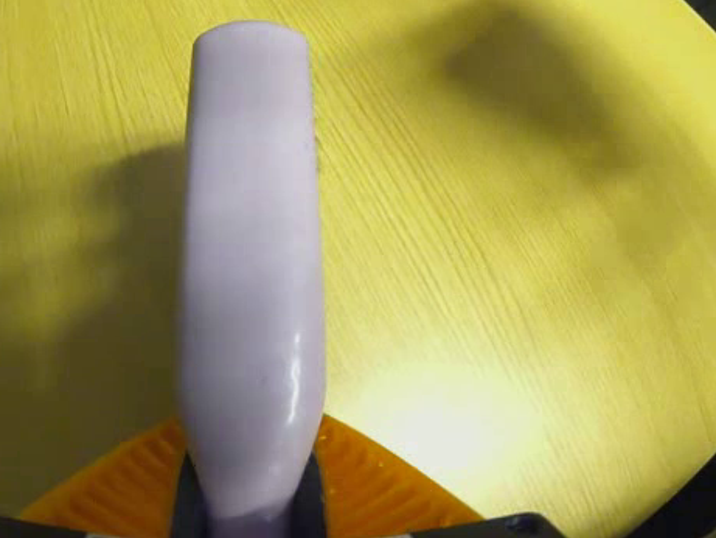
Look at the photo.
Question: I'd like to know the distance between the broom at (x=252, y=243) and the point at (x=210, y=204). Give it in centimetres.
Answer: Roughly 1.4 centimetres in a straight line.

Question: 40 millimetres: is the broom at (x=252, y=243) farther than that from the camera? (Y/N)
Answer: Y

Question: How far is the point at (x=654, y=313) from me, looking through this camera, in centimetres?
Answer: Roughly 24.5 centimetres from the viewpoint.

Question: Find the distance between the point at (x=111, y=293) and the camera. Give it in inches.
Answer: About 7.1 inches from the camera.

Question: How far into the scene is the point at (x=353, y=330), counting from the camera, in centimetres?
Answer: About 20.1 centimetres.

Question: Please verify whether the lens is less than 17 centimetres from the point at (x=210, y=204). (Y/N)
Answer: Y

